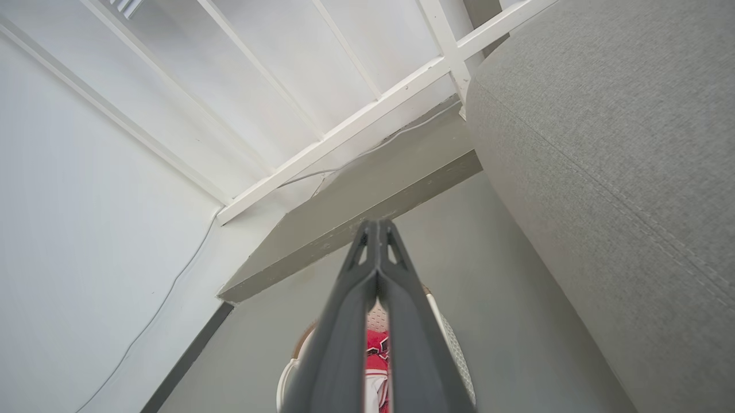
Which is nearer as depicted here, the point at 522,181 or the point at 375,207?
the point at 522,181

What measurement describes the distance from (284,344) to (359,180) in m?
0.507

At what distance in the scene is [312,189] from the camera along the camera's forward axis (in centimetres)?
111.0

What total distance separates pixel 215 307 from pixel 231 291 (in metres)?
0.084

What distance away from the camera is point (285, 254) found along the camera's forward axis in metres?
0.866

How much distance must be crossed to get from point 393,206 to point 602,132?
570mm

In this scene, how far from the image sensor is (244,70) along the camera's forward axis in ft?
2.817

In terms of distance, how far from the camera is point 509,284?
48.9 centimetres

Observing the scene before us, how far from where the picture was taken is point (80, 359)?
2.382 feet

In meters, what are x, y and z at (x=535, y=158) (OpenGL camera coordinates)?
(0.156, 0.044, -0.259)

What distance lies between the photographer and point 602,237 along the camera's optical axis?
191 mm

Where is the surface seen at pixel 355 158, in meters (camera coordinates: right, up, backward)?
(-0.042, 0.170, -1.023)

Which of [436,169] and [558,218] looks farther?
[436,169]

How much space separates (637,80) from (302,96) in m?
0.892

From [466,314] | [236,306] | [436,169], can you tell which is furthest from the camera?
[236,306]

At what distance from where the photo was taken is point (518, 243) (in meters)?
0.526

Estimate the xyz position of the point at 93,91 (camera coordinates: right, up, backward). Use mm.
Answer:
(-676, 282, -660)

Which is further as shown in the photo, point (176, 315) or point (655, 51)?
point (176, 315)

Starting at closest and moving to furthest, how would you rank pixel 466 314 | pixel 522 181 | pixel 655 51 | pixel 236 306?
1. pixel 655 51
2. pixel 522 181
3. pixel 466 314
4. pixel 236 306

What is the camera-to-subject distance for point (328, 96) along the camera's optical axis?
94.6 cm

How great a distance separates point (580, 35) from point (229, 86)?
90.9cm

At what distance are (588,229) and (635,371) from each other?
0.373 ft

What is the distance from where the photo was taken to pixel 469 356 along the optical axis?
452 mm
